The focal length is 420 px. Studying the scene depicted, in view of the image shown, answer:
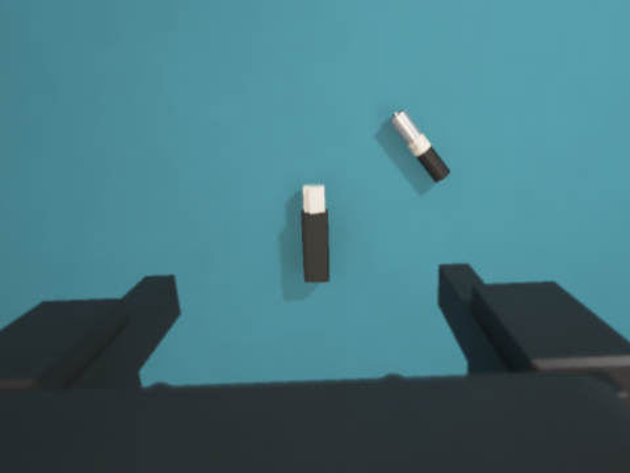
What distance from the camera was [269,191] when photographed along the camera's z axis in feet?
0.817

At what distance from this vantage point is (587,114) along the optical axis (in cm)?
22.9

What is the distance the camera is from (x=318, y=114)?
23.5cm

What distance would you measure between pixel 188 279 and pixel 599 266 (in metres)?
0.256

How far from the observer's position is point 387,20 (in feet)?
0.720

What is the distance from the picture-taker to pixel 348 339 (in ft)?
0.907

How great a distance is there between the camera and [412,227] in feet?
0.828

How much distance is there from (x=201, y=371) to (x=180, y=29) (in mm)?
208

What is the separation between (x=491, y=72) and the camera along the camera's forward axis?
225mm

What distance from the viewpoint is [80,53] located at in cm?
23.1

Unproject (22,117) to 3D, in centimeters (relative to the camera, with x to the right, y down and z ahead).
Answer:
(-16.2, -6.6, 24.3)

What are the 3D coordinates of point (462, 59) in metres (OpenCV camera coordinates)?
(0.079, -0.095, 0.223)

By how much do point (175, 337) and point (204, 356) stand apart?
0.075ft

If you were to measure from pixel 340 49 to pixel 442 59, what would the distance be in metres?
0.055
